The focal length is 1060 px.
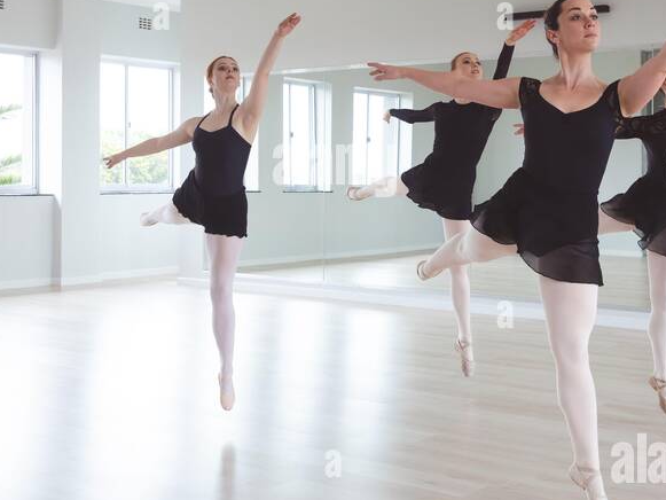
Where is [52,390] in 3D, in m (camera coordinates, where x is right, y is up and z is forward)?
(-1.55, -0.77, 5.87)

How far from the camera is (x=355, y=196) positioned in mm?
5494

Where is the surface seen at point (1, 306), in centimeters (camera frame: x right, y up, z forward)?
(-302, -51, 968)

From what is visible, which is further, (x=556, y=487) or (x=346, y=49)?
(x=346, y=49)

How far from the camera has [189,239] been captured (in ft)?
38.2

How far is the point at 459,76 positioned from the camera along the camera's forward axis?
3613mm

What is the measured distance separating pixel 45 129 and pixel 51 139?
0.15 meters

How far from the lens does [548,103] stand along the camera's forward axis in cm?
350

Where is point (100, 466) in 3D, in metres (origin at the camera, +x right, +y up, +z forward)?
(-0.94, -0.87, 4.31)

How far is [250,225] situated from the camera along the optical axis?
11.2m

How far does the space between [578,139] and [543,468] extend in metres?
1.53

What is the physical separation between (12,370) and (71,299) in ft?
12.5

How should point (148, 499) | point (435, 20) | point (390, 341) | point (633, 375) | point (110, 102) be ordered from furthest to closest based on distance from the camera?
point (110, 102) → point (435, 20) → point (390, 341) → point (633, 375) → point (148, 499)

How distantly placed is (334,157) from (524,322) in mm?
2663

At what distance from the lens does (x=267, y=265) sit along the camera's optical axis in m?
11.0

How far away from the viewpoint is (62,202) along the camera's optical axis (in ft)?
37.2

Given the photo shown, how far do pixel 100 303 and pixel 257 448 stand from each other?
18.4 feet

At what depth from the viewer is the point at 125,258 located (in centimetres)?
1212

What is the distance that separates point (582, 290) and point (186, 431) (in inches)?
86.5

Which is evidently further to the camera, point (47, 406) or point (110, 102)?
point (110, 102)

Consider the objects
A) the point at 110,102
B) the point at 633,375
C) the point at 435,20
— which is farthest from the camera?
the point at 110,102

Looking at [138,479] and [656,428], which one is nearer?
[138,479]

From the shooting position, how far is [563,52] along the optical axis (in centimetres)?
352
